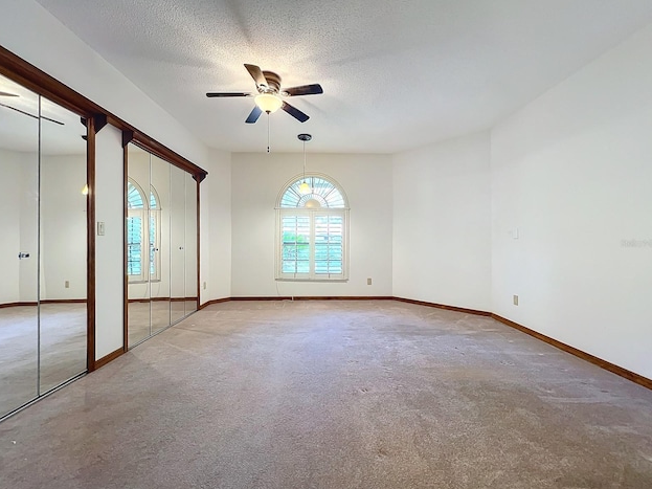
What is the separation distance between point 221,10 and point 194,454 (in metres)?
2.85

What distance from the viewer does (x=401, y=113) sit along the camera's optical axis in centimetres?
417

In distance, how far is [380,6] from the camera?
2.25m

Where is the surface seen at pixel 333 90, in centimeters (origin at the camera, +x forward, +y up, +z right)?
(349, 166, 8)

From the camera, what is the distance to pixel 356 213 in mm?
6205

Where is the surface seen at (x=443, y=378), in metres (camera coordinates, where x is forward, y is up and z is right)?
(2.70, -1.12, 0.98)

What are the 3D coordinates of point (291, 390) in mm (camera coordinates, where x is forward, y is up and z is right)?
(2503, -1124, -267)

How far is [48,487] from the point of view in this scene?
4.96 ft

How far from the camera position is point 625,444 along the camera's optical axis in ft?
6.01

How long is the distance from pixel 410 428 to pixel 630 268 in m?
2.33

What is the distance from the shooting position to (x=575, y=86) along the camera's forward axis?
10.6 ft

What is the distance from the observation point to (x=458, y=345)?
357 cm

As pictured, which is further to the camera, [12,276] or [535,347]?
[535,347]

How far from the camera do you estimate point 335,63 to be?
2951 mm

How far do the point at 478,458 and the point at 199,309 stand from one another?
458 centimetres

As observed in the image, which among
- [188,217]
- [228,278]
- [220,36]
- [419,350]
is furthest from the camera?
[228,278]

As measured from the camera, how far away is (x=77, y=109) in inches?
104

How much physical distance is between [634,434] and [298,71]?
12.0ft

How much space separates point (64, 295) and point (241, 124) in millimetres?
2985

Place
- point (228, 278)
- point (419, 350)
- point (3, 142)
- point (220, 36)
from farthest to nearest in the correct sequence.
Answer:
point (228, 278) > point (419, 350) > point (220, 36) > point (3, 142)

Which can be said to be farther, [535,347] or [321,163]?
[321,163]

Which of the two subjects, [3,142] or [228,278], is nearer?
[3,142]

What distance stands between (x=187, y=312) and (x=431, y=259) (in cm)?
407
